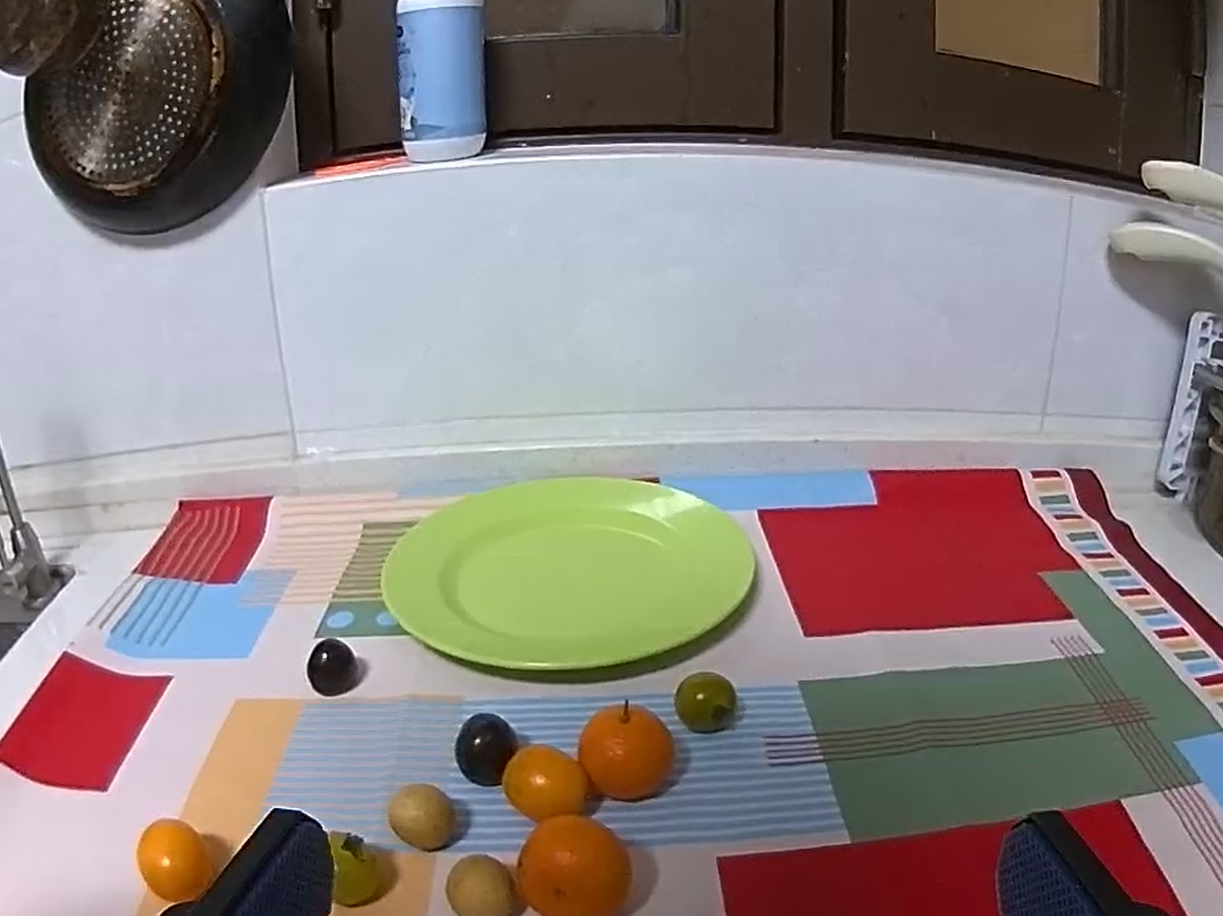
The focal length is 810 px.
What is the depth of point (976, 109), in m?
0.527
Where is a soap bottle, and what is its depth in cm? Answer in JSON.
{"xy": [437, 11], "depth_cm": 41.6}
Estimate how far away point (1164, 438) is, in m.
0.609
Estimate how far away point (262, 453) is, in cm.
55.6
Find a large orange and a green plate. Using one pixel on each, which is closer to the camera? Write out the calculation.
Large orange: at (575, 866), depth ≈ 26.0 cm
Green plate: at (554, 575), depth ≈ 48.1 cm
Compare the depths: 26.0 < 48.1
Closer: large orange
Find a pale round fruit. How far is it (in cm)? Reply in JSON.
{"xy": [481, 885], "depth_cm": 26.6}
